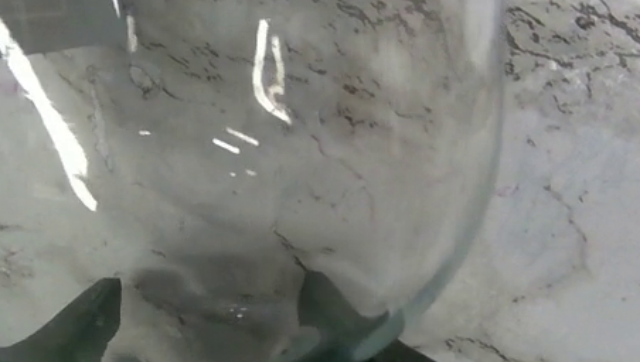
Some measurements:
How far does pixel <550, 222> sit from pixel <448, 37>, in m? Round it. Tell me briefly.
Close to 0.05 m.
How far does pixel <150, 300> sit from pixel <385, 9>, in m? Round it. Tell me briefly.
Close to 0.09 m.
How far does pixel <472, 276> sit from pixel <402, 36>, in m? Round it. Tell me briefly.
Close to 0.06 m.
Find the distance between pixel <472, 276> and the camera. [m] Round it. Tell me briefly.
Maybe 0.15 m.
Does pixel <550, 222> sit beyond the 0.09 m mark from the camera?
yep
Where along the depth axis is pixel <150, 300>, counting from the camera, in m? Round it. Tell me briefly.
It's roughly 0.15 m from the lens.
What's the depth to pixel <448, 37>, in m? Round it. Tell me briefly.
I'd say 0.13 m.
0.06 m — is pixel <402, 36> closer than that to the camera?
nope
